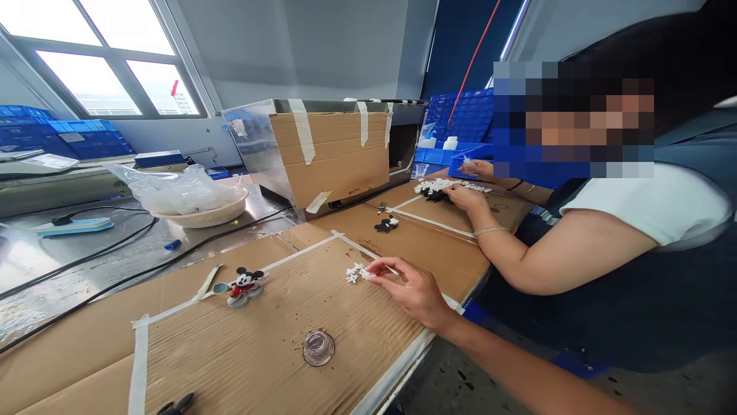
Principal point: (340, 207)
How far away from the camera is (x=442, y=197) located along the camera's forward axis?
2.006 ft

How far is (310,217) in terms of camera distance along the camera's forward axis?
549 millimetres

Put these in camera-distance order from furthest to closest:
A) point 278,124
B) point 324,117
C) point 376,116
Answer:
point 376,116
point 324,117
point 278,124

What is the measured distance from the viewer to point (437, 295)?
0.230 meters

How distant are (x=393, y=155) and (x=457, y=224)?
0.484 meters

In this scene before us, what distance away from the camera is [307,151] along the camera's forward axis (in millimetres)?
419

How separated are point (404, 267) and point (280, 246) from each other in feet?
1.028

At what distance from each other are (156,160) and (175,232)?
0.763 metres

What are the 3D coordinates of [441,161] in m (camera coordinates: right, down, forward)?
(0.587, -0.355, 1.045)

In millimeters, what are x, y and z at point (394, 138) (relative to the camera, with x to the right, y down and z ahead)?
(218, -373, 732)

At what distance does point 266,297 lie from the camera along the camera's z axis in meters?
0.318

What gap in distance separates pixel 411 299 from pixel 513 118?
1.052 metres

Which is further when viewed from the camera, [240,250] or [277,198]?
[277,198]

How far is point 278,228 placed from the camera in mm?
530

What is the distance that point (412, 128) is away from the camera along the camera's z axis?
69.4 cm

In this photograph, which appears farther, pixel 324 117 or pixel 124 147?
pixel 124 147

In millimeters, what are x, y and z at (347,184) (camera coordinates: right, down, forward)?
(20, -91, 525)

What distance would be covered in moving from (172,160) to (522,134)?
5.593ft

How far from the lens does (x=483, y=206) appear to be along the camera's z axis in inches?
17.61

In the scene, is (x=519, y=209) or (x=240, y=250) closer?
(x=240, y=250)

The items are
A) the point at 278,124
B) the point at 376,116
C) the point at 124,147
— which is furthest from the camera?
the point at 124,147

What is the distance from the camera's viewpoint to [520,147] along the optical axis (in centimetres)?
75.3

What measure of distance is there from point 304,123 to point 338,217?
1.113 ft
